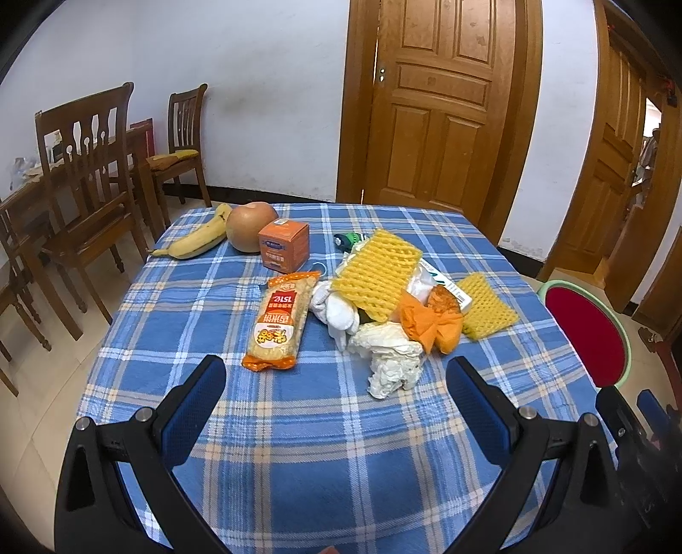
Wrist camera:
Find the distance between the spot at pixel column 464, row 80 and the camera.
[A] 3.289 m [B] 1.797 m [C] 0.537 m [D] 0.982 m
[D]
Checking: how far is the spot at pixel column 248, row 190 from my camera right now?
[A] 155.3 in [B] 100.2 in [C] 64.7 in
[C]
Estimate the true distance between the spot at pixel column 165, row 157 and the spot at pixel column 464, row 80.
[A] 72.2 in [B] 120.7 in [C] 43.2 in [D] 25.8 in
[A]
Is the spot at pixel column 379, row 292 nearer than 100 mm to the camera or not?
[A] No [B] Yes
[A]
